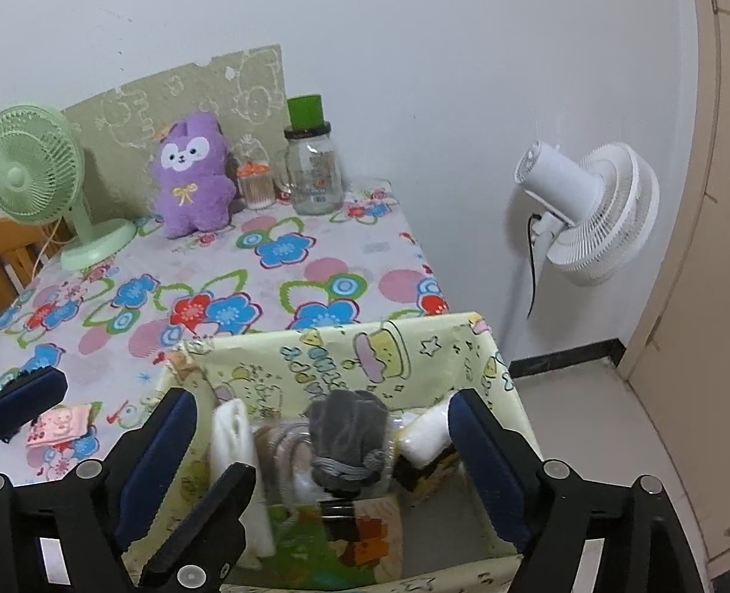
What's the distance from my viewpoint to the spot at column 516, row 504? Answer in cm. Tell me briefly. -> Approximately 6.8 cm.
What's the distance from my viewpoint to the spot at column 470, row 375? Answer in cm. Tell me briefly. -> Approximately 21.7 cm.
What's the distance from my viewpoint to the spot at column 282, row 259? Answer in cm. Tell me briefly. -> Approximately 47.3 cm.
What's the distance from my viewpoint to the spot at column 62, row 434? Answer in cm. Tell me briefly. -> Approximately 24.4 cm.
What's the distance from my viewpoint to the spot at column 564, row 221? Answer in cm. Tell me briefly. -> Approximately 60.7 cm.
